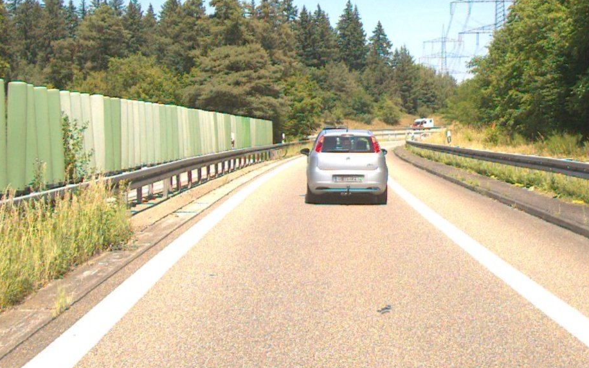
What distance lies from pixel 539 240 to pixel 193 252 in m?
4.95

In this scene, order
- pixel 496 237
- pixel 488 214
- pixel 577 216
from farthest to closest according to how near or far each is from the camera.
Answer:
pixel 488 214 → pixel 577 216 → pixel 496 237

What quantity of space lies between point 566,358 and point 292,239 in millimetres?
7461

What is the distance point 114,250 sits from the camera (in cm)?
1275

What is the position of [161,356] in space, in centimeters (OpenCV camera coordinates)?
(-87, 108, 697)

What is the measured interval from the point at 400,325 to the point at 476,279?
2769 millimetres

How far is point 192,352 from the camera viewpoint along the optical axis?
7.07 metres

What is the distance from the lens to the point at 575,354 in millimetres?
7129

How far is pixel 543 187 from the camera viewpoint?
22.6 meters

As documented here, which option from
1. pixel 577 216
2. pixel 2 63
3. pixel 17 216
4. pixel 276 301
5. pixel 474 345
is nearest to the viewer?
pixel 474 345

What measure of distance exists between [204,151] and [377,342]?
21497 mm

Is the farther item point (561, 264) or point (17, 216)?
point (561, 264)

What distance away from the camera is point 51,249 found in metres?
10.3

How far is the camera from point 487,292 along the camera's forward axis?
972 centimetres

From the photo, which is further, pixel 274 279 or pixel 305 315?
pixel 274 279

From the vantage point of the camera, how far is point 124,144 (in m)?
18.3

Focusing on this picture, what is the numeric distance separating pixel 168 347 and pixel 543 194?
15.6 m

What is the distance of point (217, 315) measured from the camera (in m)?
8.47

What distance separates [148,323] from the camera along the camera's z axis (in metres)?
8.06

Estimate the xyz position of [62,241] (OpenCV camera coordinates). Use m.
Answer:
(-2.36, 0.55, 10.76)

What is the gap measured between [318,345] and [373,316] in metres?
1.22

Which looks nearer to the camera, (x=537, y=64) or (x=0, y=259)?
(x=0, y=259)

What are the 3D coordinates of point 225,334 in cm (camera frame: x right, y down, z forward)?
(-50, 105, 770)
